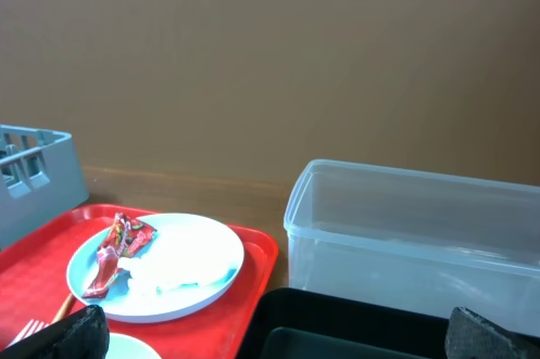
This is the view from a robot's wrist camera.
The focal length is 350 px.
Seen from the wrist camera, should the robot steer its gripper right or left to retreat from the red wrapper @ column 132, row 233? right
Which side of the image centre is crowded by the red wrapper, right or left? left
